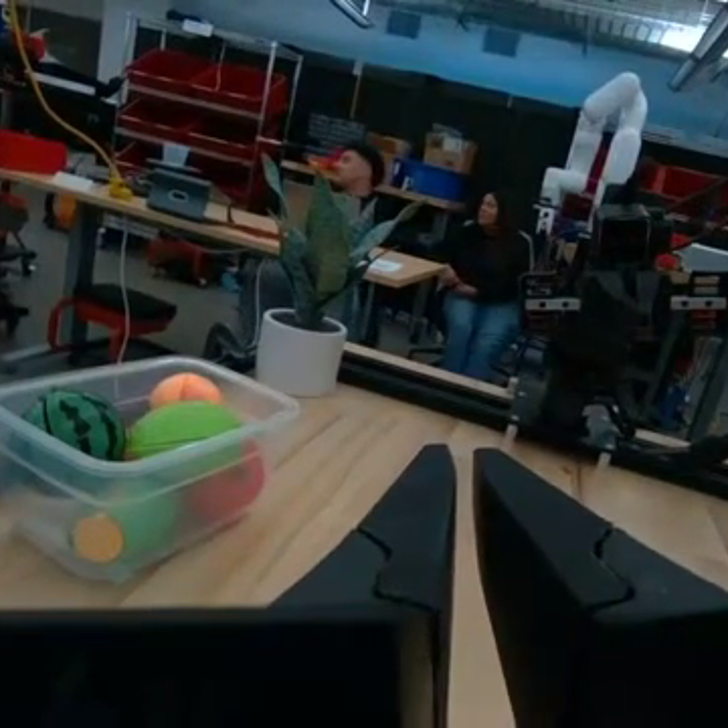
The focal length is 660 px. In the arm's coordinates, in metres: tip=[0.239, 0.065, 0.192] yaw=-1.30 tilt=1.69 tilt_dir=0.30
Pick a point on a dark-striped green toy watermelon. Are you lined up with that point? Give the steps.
Dark-striped green toy watermelon: pixel (73, 415)
Spot straight below the gripper: below the image
Offset right in the image ≈ -0.175 m
Offset up in the image ≈ 0.248 m
Image right, in the arm's axes = (cos(yaw), sin(yaw)) = (cos(-1.30), sin(-1.30)) = (0.267, -0.964)
Image up, in the arm's axes = (-sin(yaw), cos(yaw)) = (0.964, 0.267)
Move = offset right × image right + offset up × image up = -0.175 × (0.267, -0.964) + 0.248 × (0.964, 0.267) = (0.192, 0.235) m
Goal = tip + move = (0.239, 0.065) + (0.192, 0.235) = (0.431, 0.300) m
Length of the move = √(0.192² + 0.235²) = 0.303 m
Lined up (within 0.02 m)? 0.303 ≥ 0.02, so no
